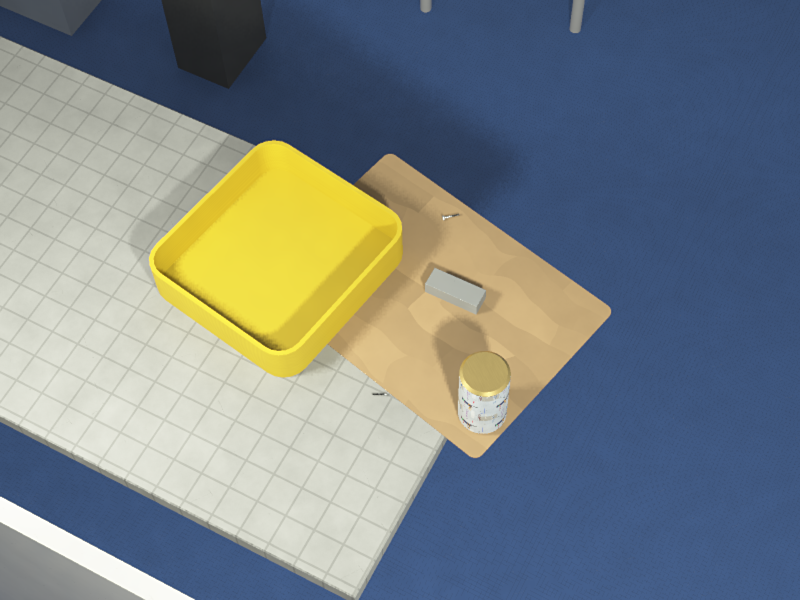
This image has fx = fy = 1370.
### The spot at <534, 411> is further than the block seen at <455, 291> by how much in meters? Answer in a sentence.
The offset in depth of the spot at <534, 411> relative to the block seen at <455, 291> is 0.97m.

### What's the distance to the bin seen at <277, 257> from the camera position in meters? Answer in a sentence.
The z-distance from the camera to the bin seen at <277, 257> is 1.99m.

### Let me check the distance from the bin seen at <277, 257> to the block seen at <455, 291>. Give it in meters. Answer in a sentence.
Measured in 3D, the distance from the bin seen at <277, 257> to the block seen at <455, 291> is 0.27m.

### Give the 3D distance separating the spot at <271, 312> and the can seen at <483, 392>. Give it in meters. Answer in a sentence.
The 3D distance between the spot at <271, 312> and the can seen at <483, 392> comes to 0.37m.

### Estimate the camera's range to the can seen at <483, 392>. Give it in meters. Answer in a sentence.
The can seen at <483, 392> is at a depth of 1.74m.

